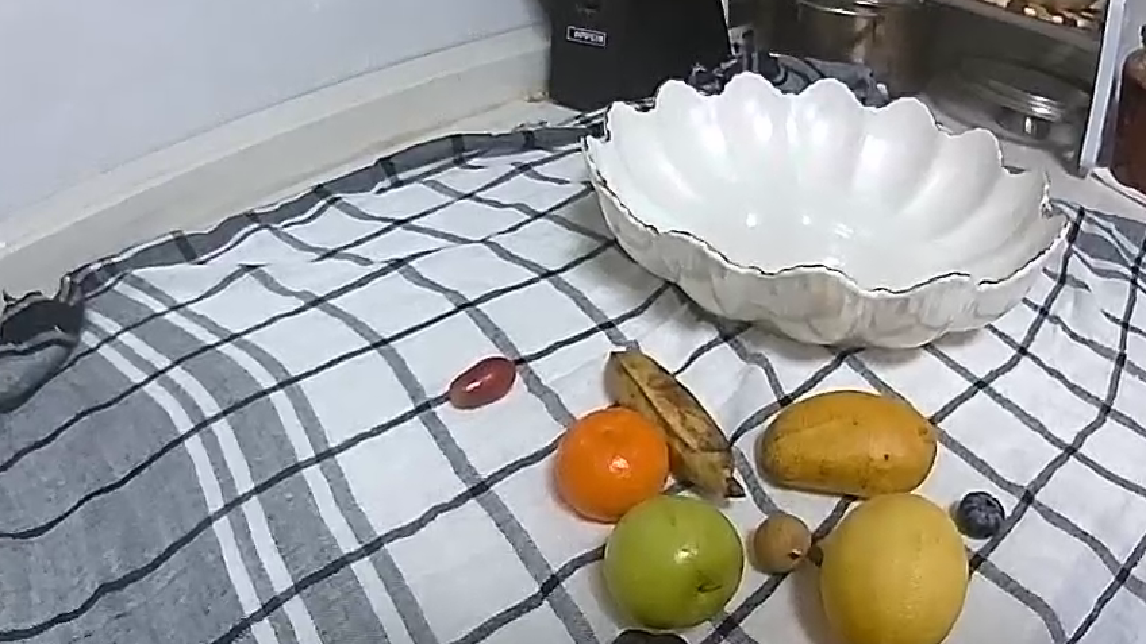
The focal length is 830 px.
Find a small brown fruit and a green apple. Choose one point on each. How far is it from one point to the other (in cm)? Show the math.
Small brown fruit: pixel (781, 542), depth ~ 29.6 cm
Green apple: pixel (673, 562), depth ~ 27.1 cm
Gap across the image ~ 4.9 cm
Depth gap = 29.6 - 27.1 = 2.5 cm
Distance = sqrt(gap across the image**2 + depth gap**2) = sqrt(4.9**2 + 2.5**2) = 5.5 cm
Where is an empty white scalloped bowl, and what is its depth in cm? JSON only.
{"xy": [822, 208], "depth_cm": 51.0}
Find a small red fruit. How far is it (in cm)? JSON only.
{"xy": [484, 384], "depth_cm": 39.0}
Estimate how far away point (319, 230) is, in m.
0.545
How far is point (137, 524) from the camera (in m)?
0.358
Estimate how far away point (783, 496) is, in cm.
33.4
